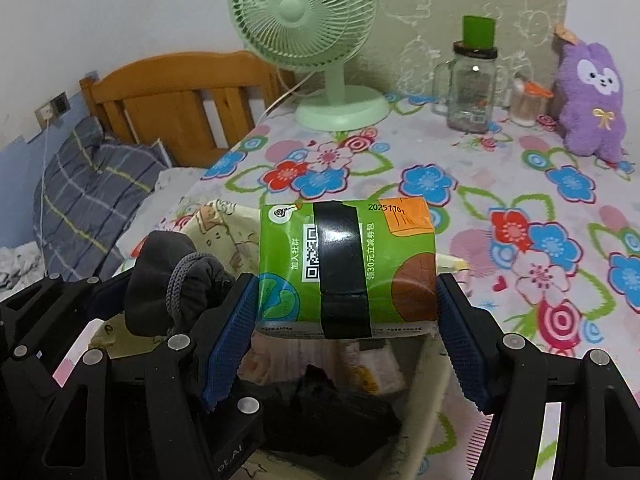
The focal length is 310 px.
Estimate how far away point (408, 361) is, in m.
0.173
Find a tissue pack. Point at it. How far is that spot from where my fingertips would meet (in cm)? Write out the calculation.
Where the fingertips would meet: at (348, 285), depth ≈ 12.9 cm
Tissue pack: at (346, 268), depth ≈ 11.6 cm
Forward = object depth - fingertip depth = 11.6 - 12.9 = -1.3 cm
Right of the fingertips ≈ -0.1 cm
Down from the fingertips ≈ -1.1 cm
Distance = √(forward² + right² + down²) = √((-1.3)² + (-0.1)² + (-1.1)²) = 1.7 cm
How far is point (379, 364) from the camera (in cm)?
16.5
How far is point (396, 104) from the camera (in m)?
0.577
